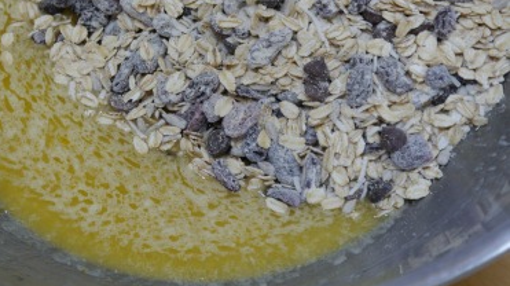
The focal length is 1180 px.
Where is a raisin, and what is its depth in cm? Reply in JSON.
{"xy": [359, 80], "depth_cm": 39.9}
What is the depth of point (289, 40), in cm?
40.5
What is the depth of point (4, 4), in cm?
44.6
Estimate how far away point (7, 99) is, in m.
0.424
